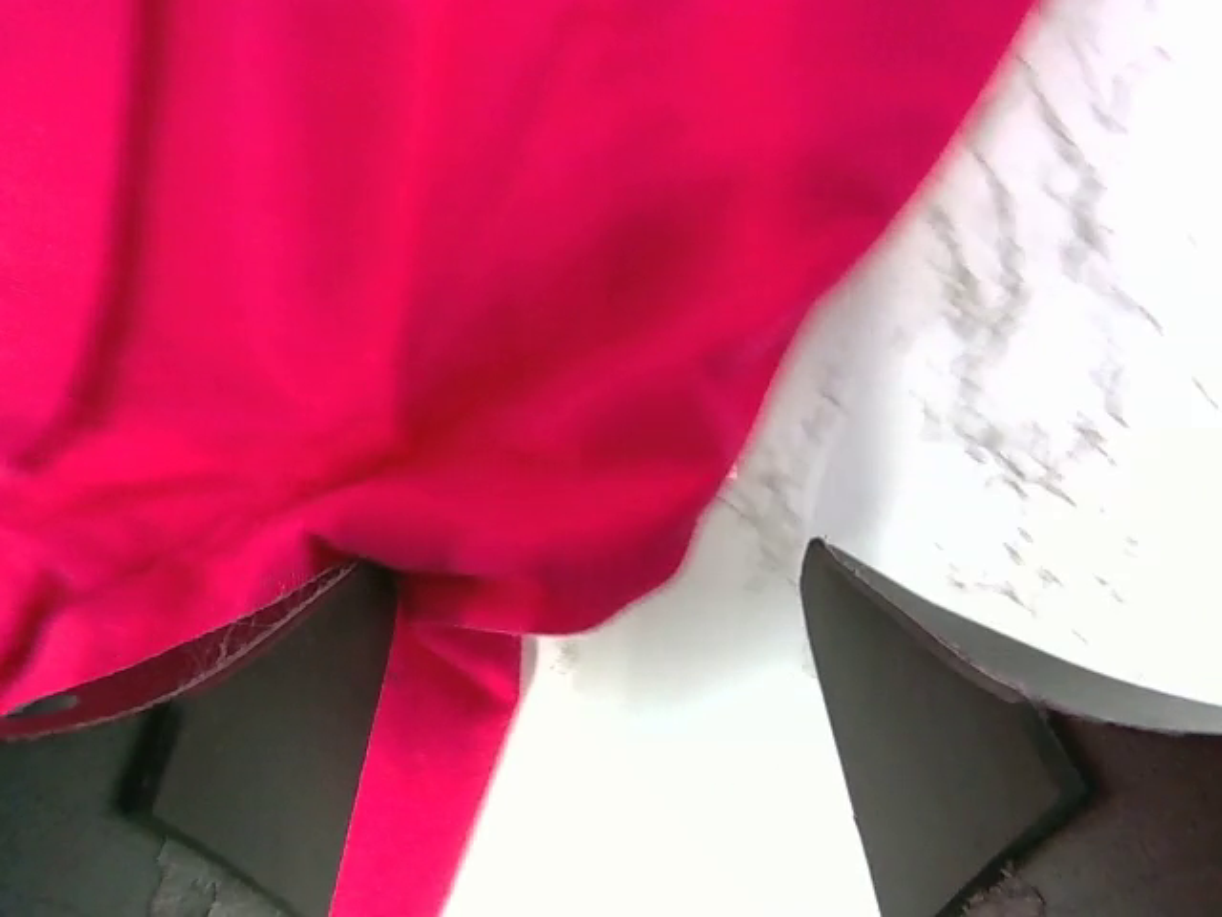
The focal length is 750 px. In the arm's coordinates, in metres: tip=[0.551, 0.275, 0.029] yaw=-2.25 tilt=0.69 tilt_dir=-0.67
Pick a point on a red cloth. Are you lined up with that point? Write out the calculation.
Red cloth: at (426, 287)
Spot straight below the gripper: (597, 564)
Gap right in the picture ≈ -0.033 m
Gap up in the picture ≈ 0.055 m
Picture right, in the arm's axes = (cos(yaw), sin(yaw)) = (cos(-2.25), sin(-2.25)) = (-0.628, -0.778)
Picture up, in the arm's axes = (-sin(yaw), cos(yaw)) = (0.778, -0.628)
Move = gap right × picture right + gap up × picture up = -0.033 × (-0.628, -0.778) + 0.055 × (0.778, -0.628) = (0.064, -0.009) m
New position = tip + move = (0.551, 0.275) + (0.064, -0.009) = (0.615, 0.266) m
Length of the move = √(0.064² + (-0.009)²) = 0.065 m
Lined up (within 0.02 m)? 0.065 ≥ 0.02, so no
